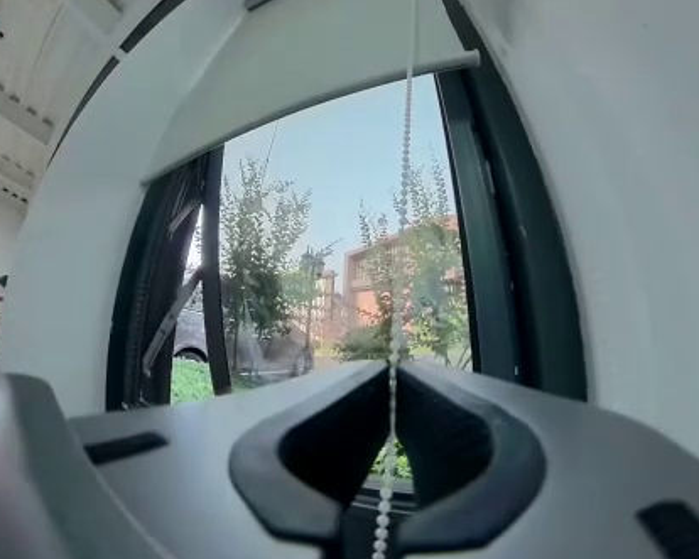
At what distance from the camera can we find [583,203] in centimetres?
12.2

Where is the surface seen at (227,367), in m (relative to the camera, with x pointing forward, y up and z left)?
(0.677, -0.241, 0.332)

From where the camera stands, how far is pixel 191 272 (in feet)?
2.14

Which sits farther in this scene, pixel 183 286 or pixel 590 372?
pixel 183 286

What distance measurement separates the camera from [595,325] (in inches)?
5.04

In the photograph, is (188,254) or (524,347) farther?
(188,254)

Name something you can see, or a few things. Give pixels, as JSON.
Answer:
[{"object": "white roller blind", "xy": [318, 46]}]

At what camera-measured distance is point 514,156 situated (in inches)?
7.83

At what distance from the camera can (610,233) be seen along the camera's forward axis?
9.8 centimetres

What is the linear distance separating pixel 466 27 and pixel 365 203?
0.37m

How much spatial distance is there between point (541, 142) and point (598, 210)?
0.11 m

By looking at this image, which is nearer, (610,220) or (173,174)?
(610,220)

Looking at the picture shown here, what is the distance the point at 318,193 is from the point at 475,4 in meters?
0.47

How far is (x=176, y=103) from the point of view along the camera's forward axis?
1.851ft

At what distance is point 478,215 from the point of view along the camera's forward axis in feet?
0.79

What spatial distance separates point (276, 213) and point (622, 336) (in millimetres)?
635

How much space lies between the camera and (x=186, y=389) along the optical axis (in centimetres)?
96.0

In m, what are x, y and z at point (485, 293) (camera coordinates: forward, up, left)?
(0.224, -0.016, -0.129)
